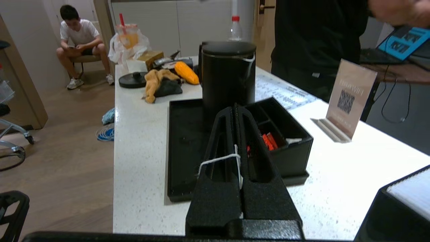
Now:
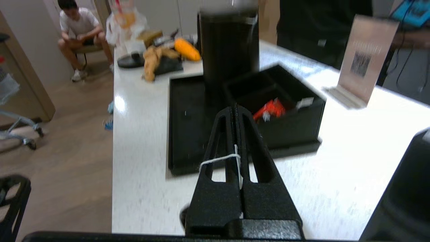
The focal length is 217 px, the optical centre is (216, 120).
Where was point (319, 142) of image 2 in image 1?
[306, 175]
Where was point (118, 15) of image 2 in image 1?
[122, 35]
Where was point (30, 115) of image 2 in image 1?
[21, 123]
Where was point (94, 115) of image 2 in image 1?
[87, 125]
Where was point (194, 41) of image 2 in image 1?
[193, 64]
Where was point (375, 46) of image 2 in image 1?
[358, 88]
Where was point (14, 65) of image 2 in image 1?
[11, 72]
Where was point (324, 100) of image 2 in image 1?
[312, 137]
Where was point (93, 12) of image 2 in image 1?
[94, 23]
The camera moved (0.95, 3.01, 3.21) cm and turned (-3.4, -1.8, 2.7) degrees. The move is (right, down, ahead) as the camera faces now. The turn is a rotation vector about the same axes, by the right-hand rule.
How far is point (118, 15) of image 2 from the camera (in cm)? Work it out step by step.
Same point in image 1: (122, 35)
Lens distortion: small
Without the rotation = (122, 35) rotated by (3.4, 1.8, -2.7) degrees = (124, 26)
Parallax in y = 26 − 15 = 11 px
Pixels from centre = 26 − 120 = -94 px
Depth = (focal length × move down − pixels from centre × move ahead) / parallax = (217 × 3.01 − (-94) × 3.21) / 11 = (653.17 − (-301.74)) / 11 = 954.91 / 11 = 86.8 cm
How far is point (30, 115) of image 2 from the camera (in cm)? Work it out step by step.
Same point in image 1: (21, 123)
Lens distortion: small
Without the rotation = (21, 123) rotated by (3.4, 1.8, -2.7) degrees = (33, 119)
Parallax in y = 119 − 115 = 4 px, too small to triangulate
Estimated depth ≈ 214.7 cm
